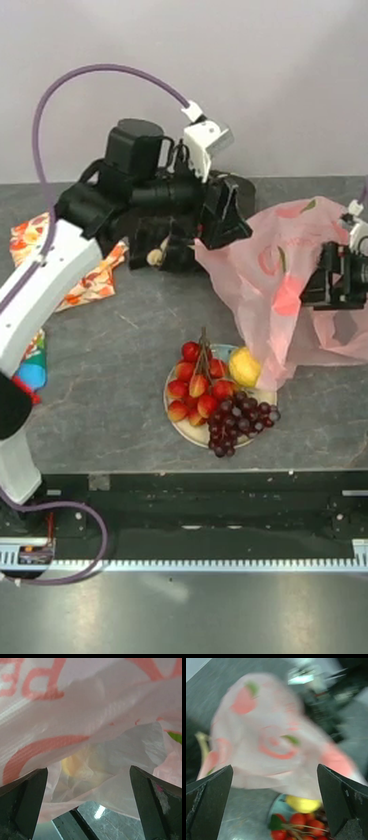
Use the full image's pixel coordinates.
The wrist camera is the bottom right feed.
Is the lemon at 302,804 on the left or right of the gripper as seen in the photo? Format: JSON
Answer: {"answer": "right"}
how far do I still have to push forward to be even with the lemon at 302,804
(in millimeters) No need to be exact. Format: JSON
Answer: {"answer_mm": 53}
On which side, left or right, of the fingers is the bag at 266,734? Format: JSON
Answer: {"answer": "left"}
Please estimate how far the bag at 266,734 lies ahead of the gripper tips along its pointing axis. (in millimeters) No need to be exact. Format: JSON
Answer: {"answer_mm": 134}
